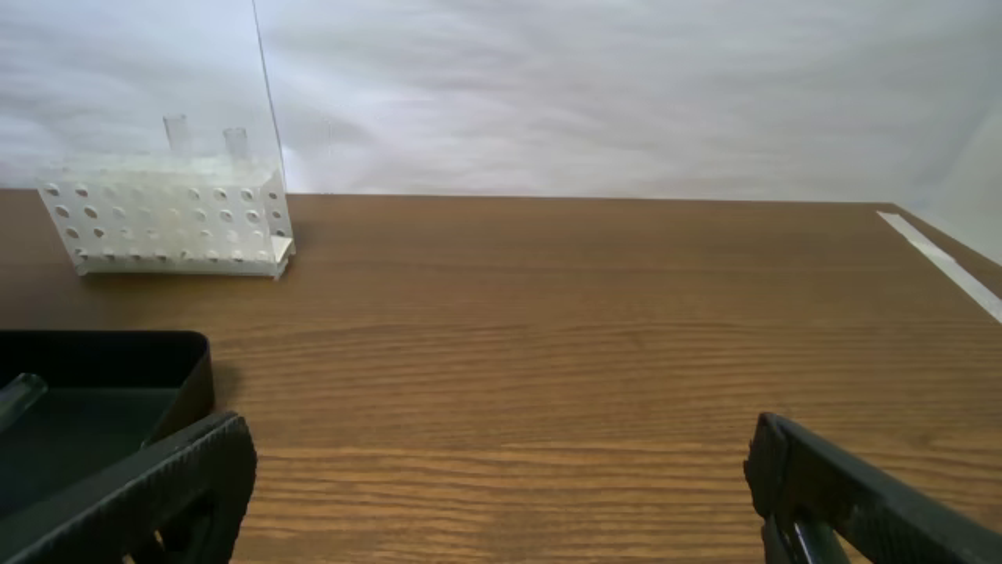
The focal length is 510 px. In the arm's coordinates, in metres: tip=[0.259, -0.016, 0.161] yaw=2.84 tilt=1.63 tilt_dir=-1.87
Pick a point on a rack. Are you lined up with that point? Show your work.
Rack: pixel (169, 227)
Spot straight below the gripper: below the image
Error right in the image ≈ -0.298 m
Error up in the image ≈ 0.305 m
Image right, in the arm's axes = (cos(yaw), sin(yaw)) = (cos(2.84), sin(2.84)) = (-0.955, 0.297)
Image up, in the arm's axes = (-sin(yaw), cos(yaw)) = (-0.297, -0.955)
Move = error right × image right + error up × image up = -0.298 × (-0.955, 0.297) + 0.305 × (-0.297, -0.955) = (0.194, -0.380) m
Goal = tip + move = (0.259, -0.016) + (0.194, -0.380) = (0.453, -0.396) m
Distance to move = √(0.194² + (-0.380)²) = 0.427 m
Lined up (within 0.02 m)? 0.427 ≥ 0.02, so no
